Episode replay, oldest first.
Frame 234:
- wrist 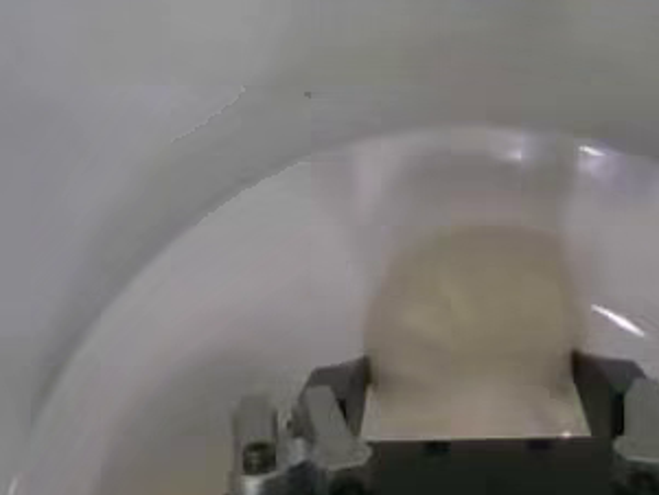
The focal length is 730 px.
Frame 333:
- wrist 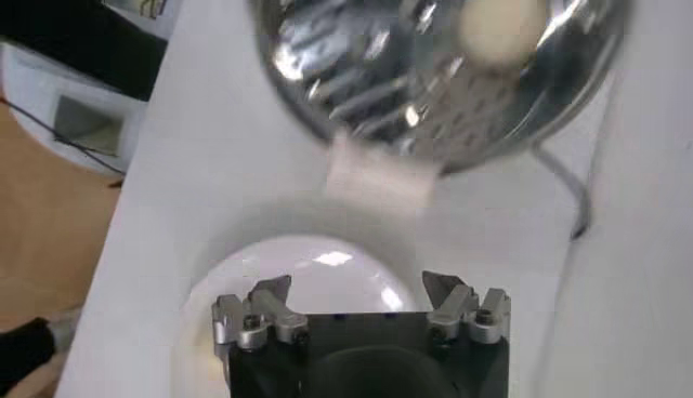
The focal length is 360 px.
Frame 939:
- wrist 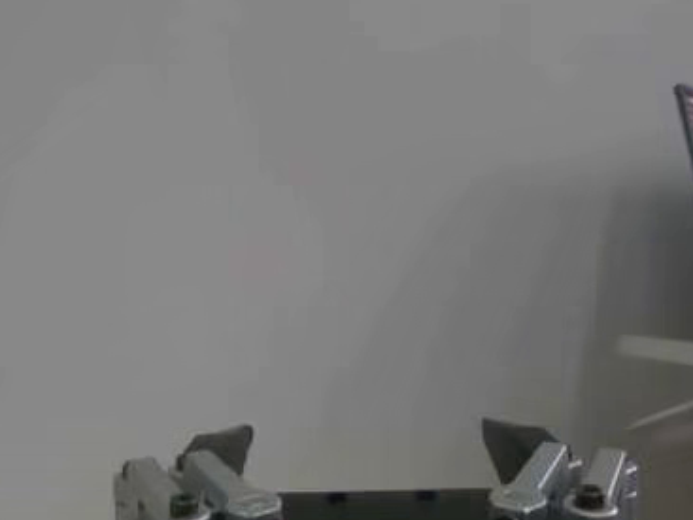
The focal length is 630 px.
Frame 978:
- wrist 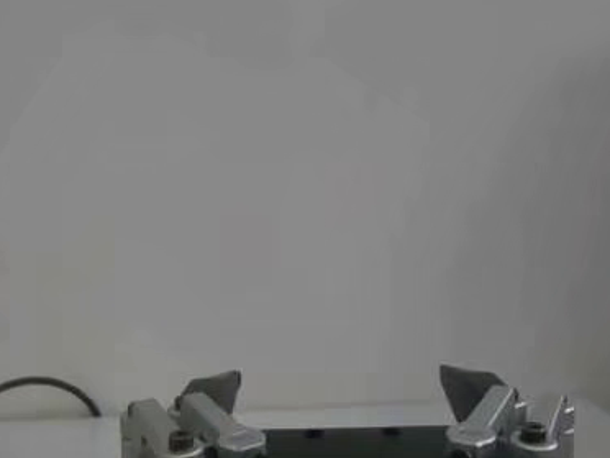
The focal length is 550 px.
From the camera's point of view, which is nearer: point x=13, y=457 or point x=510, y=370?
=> Point x=13, y=457
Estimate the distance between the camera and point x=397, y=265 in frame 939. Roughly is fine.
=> ~57 centimeters
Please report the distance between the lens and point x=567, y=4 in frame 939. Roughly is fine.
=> ~63 centimeters
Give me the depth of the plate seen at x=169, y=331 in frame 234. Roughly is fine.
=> ~27 centimeters
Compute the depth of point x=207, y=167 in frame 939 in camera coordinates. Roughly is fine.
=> ~52 centimeters
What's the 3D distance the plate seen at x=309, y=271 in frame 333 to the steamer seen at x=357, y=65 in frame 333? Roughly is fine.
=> ~25 centimeters
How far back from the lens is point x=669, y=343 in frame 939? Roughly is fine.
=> ~50 centimeters
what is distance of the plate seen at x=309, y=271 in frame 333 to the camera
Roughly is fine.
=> ~45 centimeters
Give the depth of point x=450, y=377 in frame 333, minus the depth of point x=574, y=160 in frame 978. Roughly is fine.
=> -45 centimeters
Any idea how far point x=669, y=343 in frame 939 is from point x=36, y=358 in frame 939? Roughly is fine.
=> ~50 centimeters
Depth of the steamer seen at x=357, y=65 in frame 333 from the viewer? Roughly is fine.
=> ~32 centimeters
